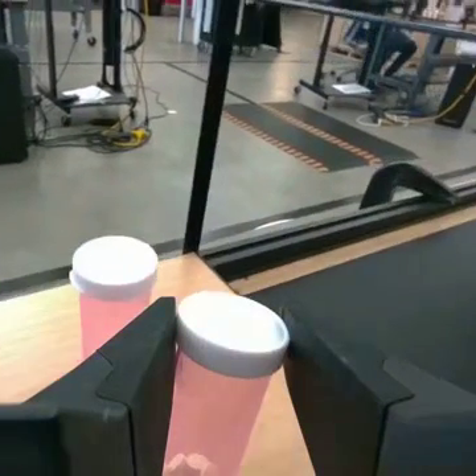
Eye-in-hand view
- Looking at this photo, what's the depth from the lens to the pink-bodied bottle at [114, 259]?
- 13.5 centimeters
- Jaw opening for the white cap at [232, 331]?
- 2.4 centimeters
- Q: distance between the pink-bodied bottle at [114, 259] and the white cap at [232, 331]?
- 5.5 centimeters
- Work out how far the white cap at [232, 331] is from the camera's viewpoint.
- 9.3 centimeters
